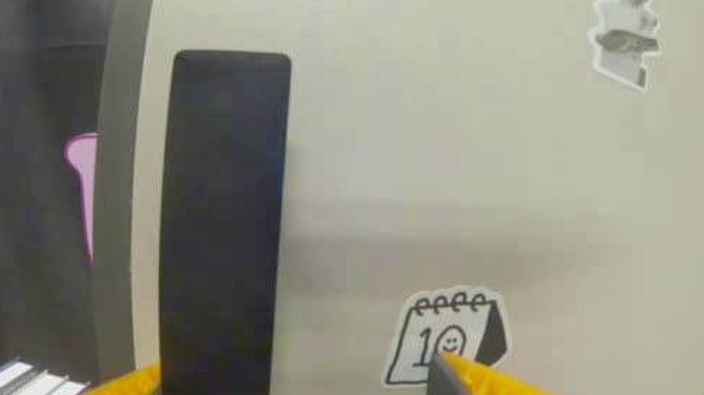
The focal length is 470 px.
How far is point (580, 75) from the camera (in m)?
0.119
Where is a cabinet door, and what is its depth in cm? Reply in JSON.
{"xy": [530, 221], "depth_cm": 12.0}
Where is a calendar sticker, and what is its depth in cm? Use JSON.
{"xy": [445, 338], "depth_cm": 12.1}
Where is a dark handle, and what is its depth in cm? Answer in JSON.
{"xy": [226, 264], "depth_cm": 9.3}
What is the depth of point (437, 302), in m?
0.120
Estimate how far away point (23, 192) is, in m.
0.578
